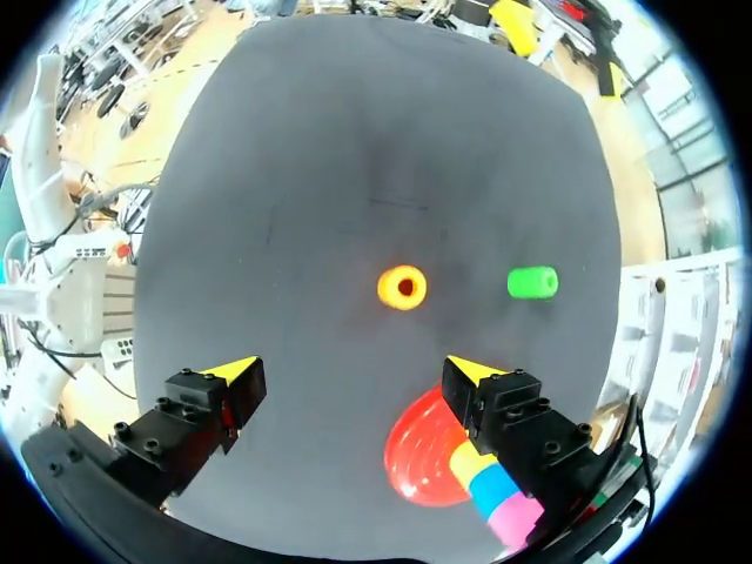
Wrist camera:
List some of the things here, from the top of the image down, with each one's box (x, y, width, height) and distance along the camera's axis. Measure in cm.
- green cylinder: [508, 266, 50, 34], 18.5 cm
- yellow cylinder: [377, 266, 51, 45], 16.8 cm
- yellow cylinder: [449, 441, 49, 49], 16.4 cm

